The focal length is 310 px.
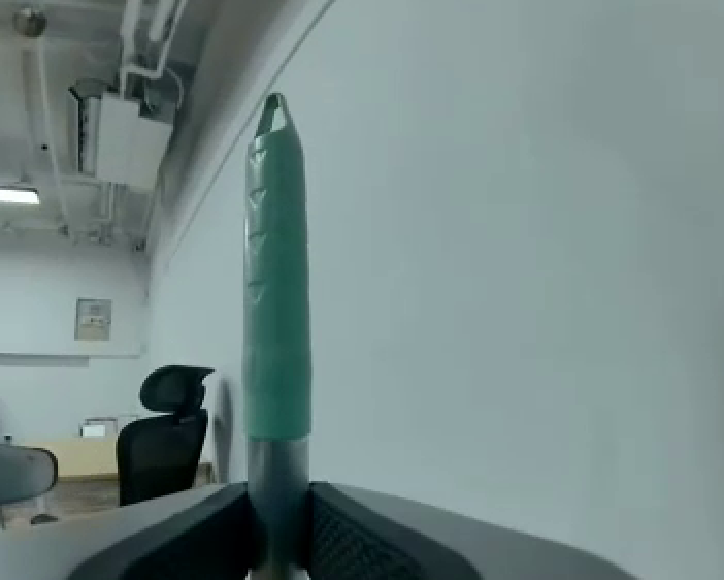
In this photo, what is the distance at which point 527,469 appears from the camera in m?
0.363

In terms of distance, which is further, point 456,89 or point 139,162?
point 139,162

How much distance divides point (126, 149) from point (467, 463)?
2644mm

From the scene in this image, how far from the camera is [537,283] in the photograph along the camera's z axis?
1.303ft

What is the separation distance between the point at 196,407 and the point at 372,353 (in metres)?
0.827

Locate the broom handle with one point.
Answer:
(279, 290)

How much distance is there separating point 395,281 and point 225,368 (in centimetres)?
93.3

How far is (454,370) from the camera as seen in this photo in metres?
0.467

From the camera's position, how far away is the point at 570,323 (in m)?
0.361

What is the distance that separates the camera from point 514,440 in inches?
15.11

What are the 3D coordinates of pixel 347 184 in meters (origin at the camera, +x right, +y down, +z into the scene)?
(-0.027, -0.233, 0.689)

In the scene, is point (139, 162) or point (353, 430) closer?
point (353, 430)

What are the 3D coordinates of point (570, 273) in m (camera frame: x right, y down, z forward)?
(0.255, -0.025, 0.368)

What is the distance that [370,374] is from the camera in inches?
23.34

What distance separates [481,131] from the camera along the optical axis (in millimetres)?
468

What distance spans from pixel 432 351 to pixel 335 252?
1.057ft

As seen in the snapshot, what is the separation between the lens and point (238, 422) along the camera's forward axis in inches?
41.86

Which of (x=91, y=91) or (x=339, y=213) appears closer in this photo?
(x=339, y=213)
